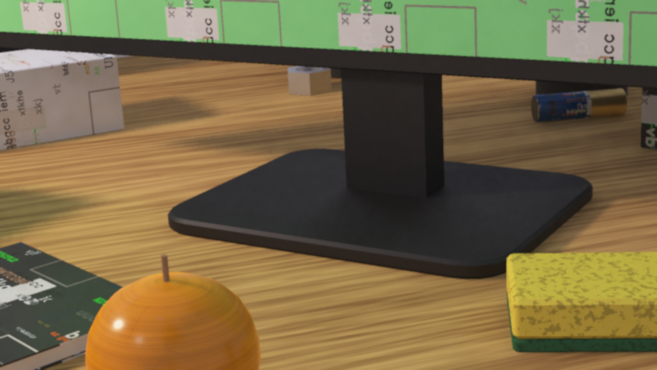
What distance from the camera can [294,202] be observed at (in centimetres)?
68.9

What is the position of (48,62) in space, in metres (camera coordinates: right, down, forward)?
(-0.220, -0.096, 0.904)

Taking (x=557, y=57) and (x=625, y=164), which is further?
(x=625, y=164)

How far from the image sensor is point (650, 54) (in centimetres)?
58.2

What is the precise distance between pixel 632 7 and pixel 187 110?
1.624 feet

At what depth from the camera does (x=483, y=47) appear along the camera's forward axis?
0.628 m

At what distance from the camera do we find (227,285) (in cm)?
59.3

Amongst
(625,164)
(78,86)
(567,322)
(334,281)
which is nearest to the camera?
(567,322)

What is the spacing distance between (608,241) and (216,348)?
0.939 ft

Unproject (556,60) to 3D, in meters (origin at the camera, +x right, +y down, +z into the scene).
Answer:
(0.121, -0.066, 0.609)

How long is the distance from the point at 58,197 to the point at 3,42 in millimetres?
135

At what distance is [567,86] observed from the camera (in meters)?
0.935

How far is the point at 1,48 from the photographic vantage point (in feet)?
3.602

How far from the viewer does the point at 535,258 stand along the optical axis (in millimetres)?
539

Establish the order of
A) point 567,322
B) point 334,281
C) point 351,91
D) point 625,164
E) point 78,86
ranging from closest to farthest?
point 567,322
point 334,281
point 351,91
point 625,164
point 78,86

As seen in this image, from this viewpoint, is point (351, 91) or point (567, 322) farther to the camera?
point (351, 91)

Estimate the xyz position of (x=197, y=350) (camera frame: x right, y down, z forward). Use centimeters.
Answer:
(-4.7, 5.9, 41.2)

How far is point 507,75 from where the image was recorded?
24.64 inches

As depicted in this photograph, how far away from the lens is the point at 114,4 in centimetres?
75.5

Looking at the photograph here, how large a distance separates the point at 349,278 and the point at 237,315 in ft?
0.557

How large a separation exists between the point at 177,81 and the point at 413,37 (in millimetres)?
505

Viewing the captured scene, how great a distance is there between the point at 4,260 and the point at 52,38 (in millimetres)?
225

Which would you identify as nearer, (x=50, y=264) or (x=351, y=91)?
(x=50, y=264)
